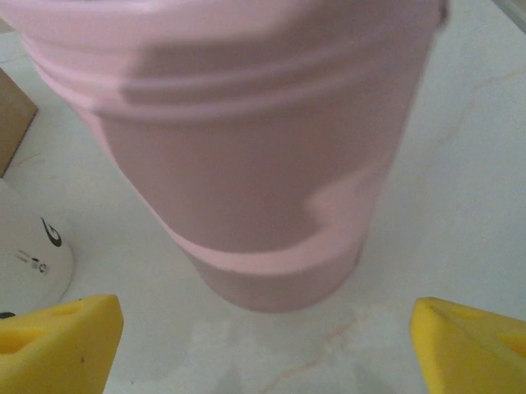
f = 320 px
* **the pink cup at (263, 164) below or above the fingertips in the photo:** above
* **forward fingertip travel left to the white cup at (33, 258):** 6 centimetres
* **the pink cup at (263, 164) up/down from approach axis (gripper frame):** 5 centimetres up
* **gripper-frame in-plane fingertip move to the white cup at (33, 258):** 12 centimetres to the left; 3 centimetres down
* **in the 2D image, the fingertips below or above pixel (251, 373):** above
